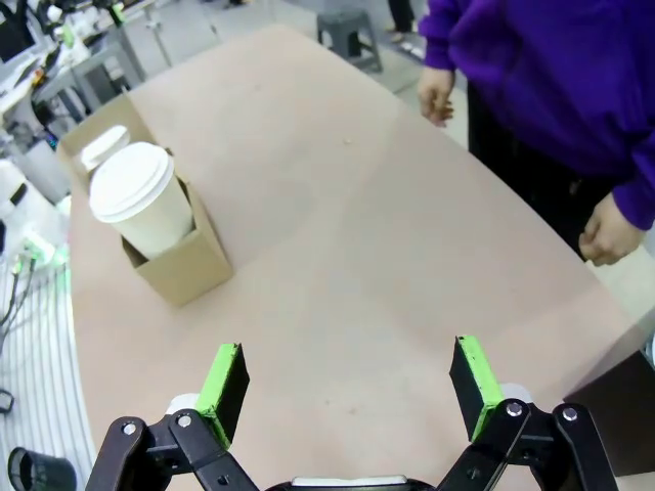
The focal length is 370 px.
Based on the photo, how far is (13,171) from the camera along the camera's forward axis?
0.586 metres

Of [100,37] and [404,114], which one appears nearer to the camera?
[404,114]

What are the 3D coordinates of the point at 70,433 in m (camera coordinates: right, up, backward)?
(-0.447, -0.311, -0.487)

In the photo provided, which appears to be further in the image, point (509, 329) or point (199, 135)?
point (199, 135)

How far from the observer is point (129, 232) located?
337 mm

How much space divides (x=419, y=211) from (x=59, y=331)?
2.299ft

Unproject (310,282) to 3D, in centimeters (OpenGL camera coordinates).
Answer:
(-1.8, -3.1, -41.0)

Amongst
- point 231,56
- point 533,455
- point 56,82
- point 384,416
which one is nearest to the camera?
point 533,455

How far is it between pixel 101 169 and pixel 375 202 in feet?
1.044

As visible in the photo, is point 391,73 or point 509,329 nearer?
point 509,329

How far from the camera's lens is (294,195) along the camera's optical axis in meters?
0.486

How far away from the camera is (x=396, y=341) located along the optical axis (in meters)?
0.357

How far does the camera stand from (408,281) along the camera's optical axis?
390mm

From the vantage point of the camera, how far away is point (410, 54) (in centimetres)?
227.5

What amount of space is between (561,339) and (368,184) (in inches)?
11.68

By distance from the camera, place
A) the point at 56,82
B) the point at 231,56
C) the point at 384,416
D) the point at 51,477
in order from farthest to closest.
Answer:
the point at 56,82 > the point at 231,56 > the point at 51,477 > the point at 384,416

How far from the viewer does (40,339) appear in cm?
60.7

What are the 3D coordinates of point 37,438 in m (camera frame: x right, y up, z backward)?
(-0.546, -0.346, -0.485)

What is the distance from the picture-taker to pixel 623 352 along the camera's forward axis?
0.295m

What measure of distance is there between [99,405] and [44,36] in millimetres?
2903

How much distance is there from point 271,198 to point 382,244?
0.541ft

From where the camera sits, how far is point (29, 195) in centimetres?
63.0

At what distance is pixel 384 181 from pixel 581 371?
327mm
